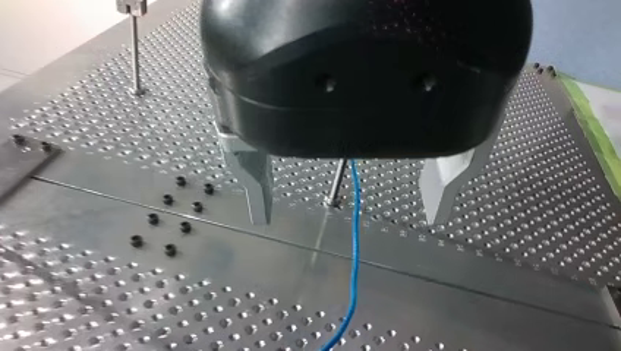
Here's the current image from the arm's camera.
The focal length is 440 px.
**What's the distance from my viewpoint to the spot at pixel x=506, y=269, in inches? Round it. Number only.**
18

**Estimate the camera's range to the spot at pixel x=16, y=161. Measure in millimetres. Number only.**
435

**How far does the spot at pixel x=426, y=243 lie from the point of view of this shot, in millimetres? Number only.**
460

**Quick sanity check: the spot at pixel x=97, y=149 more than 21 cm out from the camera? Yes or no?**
yes

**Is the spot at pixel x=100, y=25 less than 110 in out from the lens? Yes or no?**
yes

